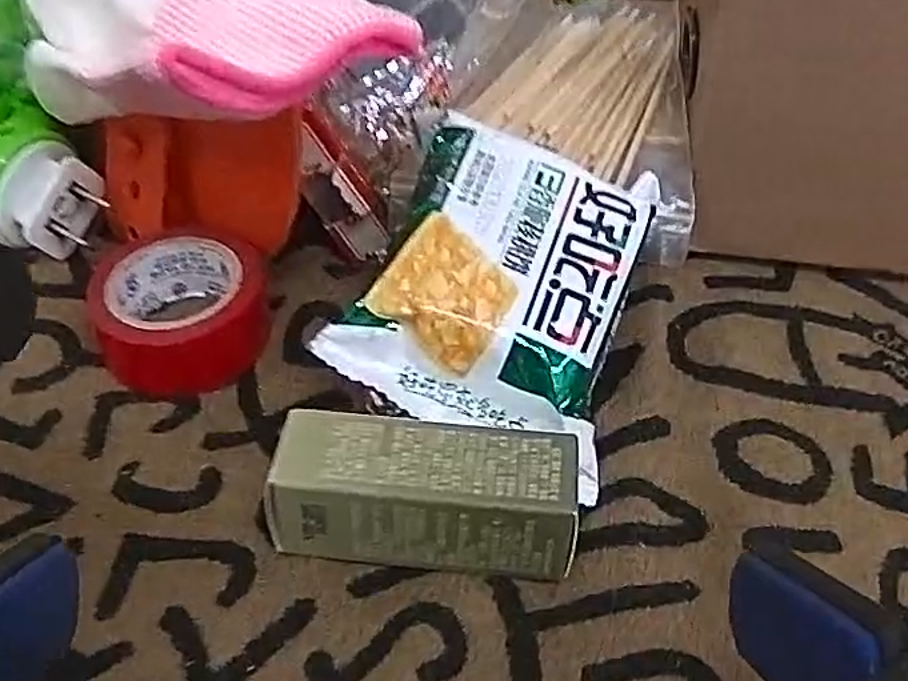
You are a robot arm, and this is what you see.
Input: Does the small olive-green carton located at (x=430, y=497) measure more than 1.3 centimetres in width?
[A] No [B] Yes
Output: [B] Yes
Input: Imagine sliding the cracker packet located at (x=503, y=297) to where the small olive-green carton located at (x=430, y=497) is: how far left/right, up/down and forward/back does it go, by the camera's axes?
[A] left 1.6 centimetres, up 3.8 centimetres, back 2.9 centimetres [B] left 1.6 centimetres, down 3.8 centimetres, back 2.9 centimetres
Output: [B] left 1.6 centimetres, down 3.8 centimetres, back 2.9 centimetres
